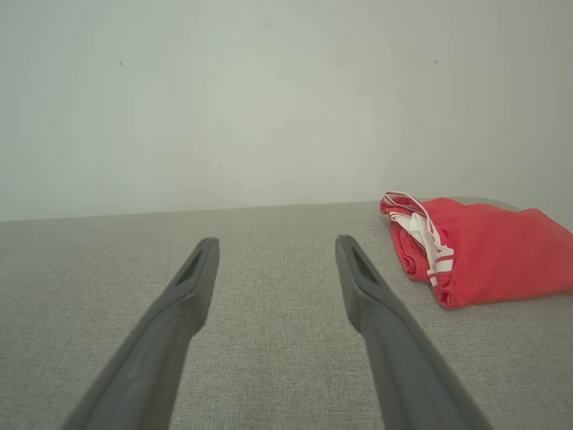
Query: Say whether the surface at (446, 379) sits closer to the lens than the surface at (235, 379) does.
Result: yes
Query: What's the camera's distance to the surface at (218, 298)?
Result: 269 mm
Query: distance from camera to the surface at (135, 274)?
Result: 313 mm
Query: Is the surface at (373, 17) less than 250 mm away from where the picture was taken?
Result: no
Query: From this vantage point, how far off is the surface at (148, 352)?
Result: 62 mm
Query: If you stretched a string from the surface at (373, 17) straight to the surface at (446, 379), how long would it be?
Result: 599 mm
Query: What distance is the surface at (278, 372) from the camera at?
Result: 201 mm
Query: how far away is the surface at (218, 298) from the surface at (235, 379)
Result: 85 mm
